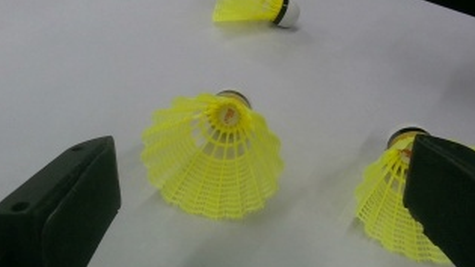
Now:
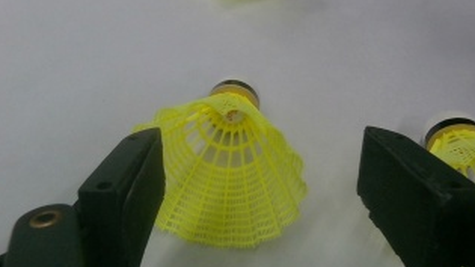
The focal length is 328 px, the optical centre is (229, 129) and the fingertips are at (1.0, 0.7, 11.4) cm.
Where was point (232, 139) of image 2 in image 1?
[228, 138]
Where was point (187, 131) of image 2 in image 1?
[192, 128]
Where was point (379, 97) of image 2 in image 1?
[353, 112]
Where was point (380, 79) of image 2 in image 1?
[356, 98]
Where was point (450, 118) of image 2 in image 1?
[406, 127]
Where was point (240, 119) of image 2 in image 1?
[235, 122]
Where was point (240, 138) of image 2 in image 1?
[234, 137]
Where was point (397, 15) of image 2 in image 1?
[373, 51]
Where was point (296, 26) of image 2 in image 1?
[286, 55]
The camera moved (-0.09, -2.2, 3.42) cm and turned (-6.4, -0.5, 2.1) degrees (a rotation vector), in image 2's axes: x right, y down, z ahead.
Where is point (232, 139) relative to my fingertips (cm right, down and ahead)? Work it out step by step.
Match in image 1: (228, 138)
Lens distortion: small
Corrected for the turn = (228, 138) rotated by (6.4, 0.5, -2.1) degrees = (231, 101)
Parallax in y = 101 − 139 = -38 px
Pixels from centre = 101 − 129 = -28 px
Depth = (focal length × move down − pixels from centre × move ahead) / parallax = (328 × (-2.2) − (-28) × 3.42) / (-38) = (-721.6 − (-95.76)) / (-38) = -625.84 / (-38) = 16.5 cm
Right of the camera = (x − centre x) × depth / focal length = (232 − 229) × 16.5 / 328 = 0.2 cm
Down from the camera = (y − centre y) × depth / focal length = (139 − 129) × 16.5 / 328 = 0.5 cm
Offset = (right, down, depth) − fingertips = (0.2, 0.5, 16.5) − (1.0, 0.7, 11.4) = (-0.8, -0.2, 5.1) cm
Between the fingers? no
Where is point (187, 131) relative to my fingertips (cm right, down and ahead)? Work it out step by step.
Match in image 1: (192, 128)
Lens distortion: small
Corrected for the turn = (192, 128) rotated by (6.4, 0.5, -2.1) degrees = (194, 93)
Parallax in y = 93 − 131 = -38 px
Pixels from centre = 93 − 129 = -36 px
Depth = (focal length × move down − pixels from centre × move ahead) / parallax = (328 × (-2.2) − (-36) × 3.42) / (-38) = (-721.6 − (-123.12)) / (-38) = -598.48 / (-38) = 15.7 cm
Right of the camera = (x − centre x) × depth / focal length = (187 − 229) × 15.7 / 328 = -2.0 cm
Down from the camera = (y − centre y) × depth / focal length = (131 − 129) × 15.7 / 328 = 0.1 cm
Offset = (right, down, depth) − fingertips = (-2.0, 0.1, 15.7) − (1.0, 0.7, 11.4) = (-3.0, -0.6, 4.3) cm
Between the fingers? no
